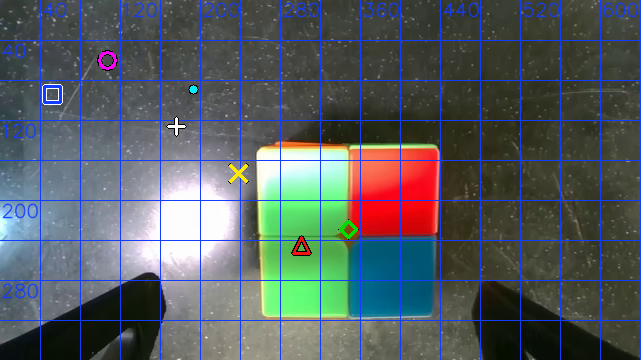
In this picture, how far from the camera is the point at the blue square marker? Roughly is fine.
The point at the blue square marker sits 14 centimeters from the camera.
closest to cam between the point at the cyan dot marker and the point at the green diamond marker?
Of the point at the green diamond marker and the point at the cyan dot marker, the one nearer the lens is the point at the green diamond marker.
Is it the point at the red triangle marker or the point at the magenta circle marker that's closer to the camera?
Of the point at the red triangle marker and the point at the magenta circle marker, the camera is closer to the point at the red triangle marker.
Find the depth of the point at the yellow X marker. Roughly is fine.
As far as I can tell, the point at the yellow X marker is 14 centimeters from the camera.
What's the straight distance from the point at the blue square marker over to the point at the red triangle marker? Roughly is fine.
The direct distance between the point at the blue square marker and the point at the red triangle marker works out to 13 centimeters.
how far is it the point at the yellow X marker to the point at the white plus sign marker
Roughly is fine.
Between the point at the yellow X marker and the point at the white plus sign marker, the distance is 3 centimeters.
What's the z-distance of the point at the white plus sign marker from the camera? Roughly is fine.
The point at the white plus sign marker sits 14 centimeters from the camera.
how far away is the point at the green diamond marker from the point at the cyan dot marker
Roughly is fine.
The Euclidean distance from the point at the cyan dot marker to the point at the green diamond marker measures 9 centimeters.
